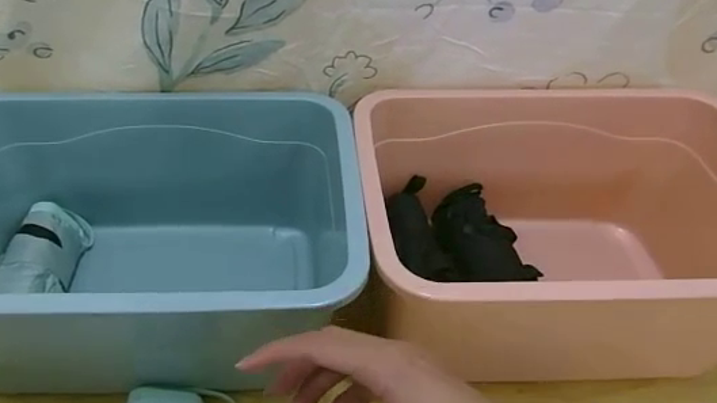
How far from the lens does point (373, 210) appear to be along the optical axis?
44.1 cm

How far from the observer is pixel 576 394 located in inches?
21.05

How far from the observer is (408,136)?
0.58m

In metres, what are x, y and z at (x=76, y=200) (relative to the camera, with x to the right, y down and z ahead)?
(-0.271, 0.000, 0.595)

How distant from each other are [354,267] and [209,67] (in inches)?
9.25

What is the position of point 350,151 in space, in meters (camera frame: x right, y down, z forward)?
(-0.006, -0.042, 0.482)

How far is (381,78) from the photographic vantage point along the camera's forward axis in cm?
56.3

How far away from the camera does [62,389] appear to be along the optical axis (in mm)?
496

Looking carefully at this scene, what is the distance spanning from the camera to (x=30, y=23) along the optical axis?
0.47 metres

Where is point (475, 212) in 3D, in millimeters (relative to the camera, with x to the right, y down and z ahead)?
(107, 10, 601)

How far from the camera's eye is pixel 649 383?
0.55 meters

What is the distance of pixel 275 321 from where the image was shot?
48.0 cm

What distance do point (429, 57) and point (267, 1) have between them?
15.8 cm

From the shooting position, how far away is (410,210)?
1.938 feet

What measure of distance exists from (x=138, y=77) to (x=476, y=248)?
337 millimetres
